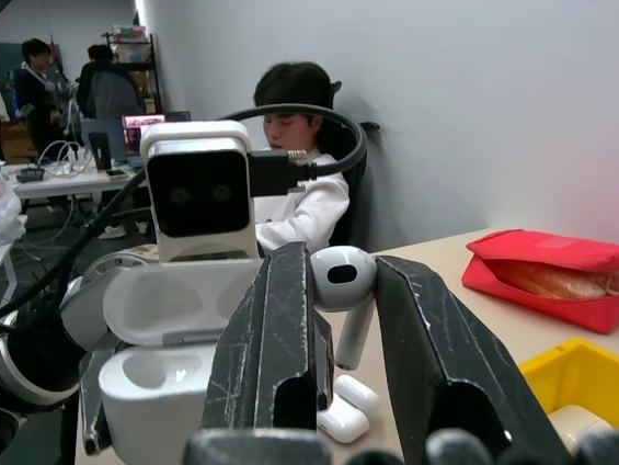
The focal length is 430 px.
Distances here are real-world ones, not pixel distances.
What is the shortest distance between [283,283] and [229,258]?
0.362 ft

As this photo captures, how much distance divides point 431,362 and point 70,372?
0.277 meters

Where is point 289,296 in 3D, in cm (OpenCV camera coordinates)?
(-0.3, 1.0, 7.1)

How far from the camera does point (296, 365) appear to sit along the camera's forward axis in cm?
5.8

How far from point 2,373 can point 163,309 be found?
0.187 m

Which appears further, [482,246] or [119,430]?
[482,246]

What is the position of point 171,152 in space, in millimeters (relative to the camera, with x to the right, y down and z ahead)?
(-53, -30, 164)

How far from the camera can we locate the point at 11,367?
261 mm

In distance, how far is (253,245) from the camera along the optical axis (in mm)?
190

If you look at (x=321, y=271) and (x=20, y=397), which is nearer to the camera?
(x=321, y=271)

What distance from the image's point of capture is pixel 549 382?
376mm

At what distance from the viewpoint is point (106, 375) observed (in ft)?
0.387

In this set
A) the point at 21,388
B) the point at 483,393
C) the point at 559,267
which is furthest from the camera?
the point at 559,267

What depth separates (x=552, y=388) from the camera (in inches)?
15.06

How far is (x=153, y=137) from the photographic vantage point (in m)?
0.174

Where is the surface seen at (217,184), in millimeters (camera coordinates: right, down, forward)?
(-37, -19, 173)

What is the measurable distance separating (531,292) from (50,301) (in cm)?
58.9

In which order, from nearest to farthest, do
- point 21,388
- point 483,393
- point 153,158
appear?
point 483,393
point 153,158
point 21,388

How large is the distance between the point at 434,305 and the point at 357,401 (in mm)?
334

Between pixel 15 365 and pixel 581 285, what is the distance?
63.0 centimetres

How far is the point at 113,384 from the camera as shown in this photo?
114 millimetres

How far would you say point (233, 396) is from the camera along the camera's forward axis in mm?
57
